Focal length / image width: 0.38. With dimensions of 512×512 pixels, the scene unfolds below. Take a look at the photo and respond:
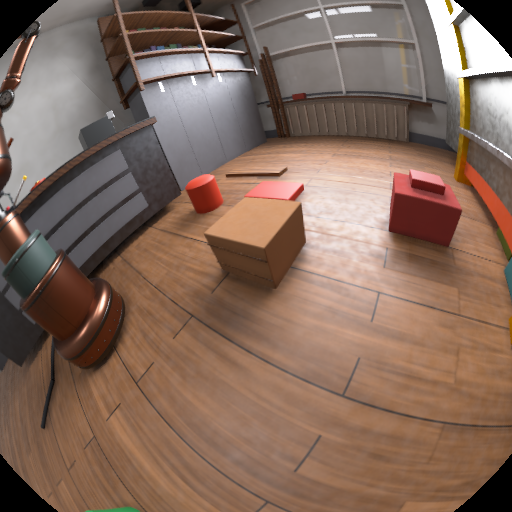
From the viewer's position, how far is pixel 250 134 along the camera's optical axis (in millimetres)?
2688

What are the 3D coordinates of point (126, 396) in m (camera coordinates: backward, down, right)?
(-0.510, 0.560, -0.516)

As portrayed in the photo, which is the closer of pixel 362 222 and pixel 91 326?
pixel 91 326

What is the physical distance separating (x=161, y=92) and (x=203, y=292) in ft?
7.062

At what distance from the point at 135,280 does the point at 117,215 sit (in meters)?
0.628

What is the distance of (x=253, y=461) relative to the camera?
319 millimetres

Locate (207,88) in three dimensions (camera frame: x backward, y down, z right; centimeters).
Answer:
(-180.5, -216.2, -62.6)

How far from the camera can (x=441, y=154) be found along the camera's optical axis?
146.4cm

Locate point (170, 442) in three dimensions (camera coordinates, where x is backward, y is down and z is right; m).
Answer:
(-0.376, 0.600, -0.275)

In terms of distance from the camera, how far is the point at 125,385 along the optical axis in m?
0.548

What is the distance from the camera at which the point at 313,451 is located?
0.311m

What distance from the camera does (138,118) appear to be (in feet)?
4.985

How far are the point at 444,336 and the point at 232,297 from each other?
2.728ft

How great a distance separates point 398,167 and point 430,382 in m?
1.736

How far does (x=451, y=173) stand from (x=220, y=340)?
7.778 ft

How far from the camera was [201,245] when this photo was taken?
3.648 ft

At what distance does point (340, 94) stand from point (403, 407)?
11.596ft

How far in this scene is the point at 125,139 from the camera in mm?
1105

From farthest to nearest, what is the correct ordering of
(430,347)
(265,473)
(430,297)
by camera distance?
(430,297) → (430,347) → (265,473)

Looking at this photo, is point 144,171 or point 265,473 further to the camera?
point 144,171

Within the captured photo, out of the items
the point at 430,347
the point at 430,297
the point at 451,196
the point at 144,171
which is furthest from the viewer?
the point at 144,171

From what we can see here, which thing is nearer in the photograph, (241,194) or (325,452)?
(325,452)

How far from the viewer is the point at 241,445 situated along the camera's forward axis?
1.188ft
